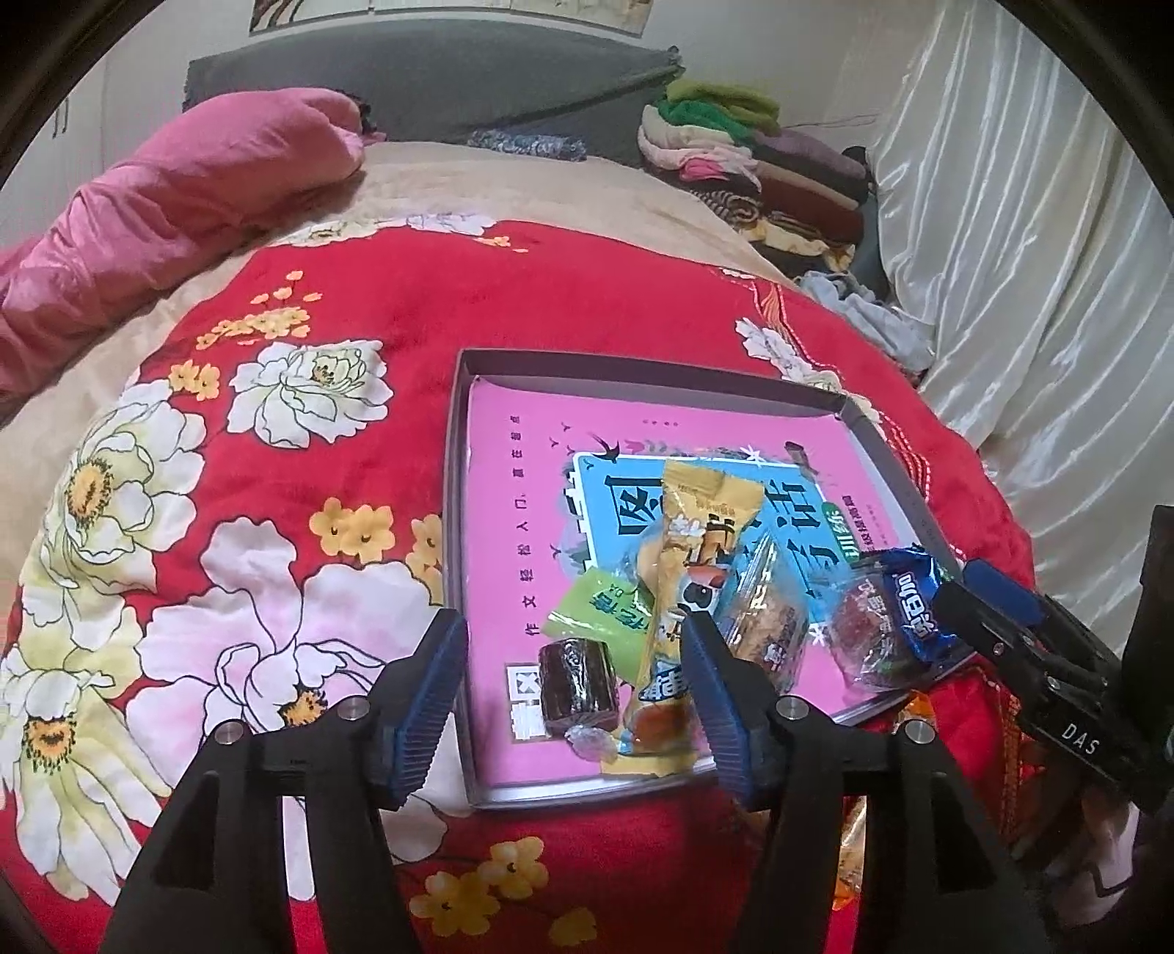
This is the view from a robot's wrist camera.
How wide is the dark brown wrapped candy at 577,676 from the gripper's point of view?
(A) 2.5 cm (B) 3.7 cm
A
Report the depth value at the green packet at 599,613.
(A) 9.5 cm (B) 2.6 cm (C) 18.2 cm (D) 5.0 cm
C
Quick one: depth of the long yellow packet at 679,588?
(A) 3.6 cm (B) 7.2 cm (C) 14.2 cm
C
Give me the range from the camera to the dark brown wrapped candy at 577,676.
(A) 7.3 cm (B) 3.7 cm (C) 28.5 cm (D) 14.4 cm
D
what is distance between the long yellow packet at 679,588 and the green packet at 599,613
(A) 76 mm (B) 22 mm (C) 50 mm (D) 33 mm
C
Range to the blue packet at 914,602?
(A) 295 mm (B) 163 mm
B
